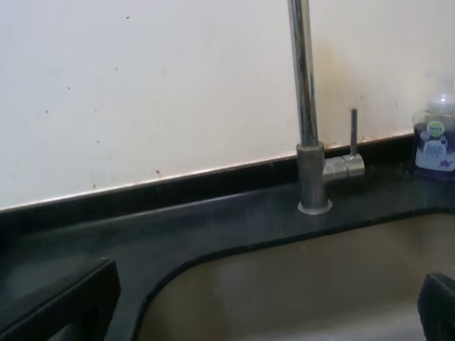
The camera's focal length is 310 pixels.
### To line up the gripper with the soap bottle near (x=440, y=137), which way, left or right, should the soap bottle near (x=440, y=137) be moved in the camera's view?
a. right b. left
b. left

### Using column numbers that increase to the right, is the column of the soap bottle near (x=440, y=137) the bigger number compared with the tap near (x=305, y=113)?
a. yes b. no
a. yes

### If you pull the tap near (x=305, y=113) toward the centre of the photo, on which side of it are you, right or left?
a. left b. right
a. left

